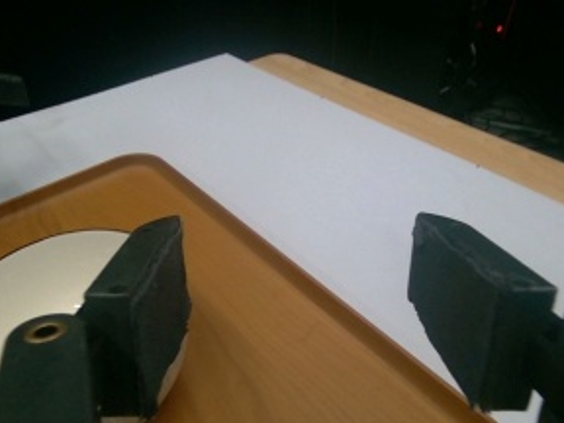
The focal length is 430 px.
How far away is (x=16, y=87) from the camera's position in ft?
1.114

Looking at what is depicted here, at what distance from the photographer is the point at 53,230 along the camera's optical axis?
32.6 centimetres

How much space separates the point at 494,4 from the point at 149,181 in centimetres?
188.0

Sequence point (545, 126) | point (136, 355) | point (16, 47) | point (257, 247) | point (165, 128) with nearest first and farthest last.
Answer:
point (136, 355), point (257, 247), point (165, 128), point (16, 47), point (545, 126)

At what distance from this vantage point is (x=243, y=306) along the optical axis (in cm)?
27.1

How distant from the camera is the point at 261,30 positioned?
1304 mm

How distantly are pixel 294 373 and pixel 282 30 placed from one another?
1346mm

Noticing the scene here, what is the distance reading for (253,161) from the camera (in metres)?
0.406

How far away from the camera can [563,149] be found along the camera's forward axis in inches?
63.92

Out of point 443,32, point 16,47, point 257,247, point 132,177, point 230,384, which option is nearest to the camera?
point 230,384

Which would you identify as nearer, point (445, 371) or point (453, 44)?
point (445, 371)

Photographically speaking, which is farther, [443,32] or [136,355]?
[443,32]

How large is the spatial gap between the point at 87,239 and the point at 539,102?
1.897 metres

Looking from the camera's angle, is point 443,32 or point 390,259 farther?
point 443,32

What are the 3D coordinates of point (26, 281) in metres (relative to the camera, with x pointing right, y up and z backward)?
(-0.133, -0.036, -0.214)

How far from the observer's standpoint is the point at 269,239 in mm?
324

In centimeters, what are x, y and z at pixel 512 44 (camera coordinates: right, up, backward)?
(94.8, 69.2, -180.7)

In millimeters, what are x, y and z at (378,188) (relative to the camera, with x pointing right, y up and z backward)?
(83, 19, -373)

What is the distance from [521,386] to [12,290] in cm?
22.4

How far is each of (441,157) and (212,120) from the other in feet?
0.790

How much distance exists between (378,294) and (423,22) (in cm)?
142.9

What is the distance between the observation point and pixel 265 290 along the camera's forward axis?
281 millimetres

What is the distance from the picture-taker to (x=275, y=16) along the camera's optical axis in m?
1.343
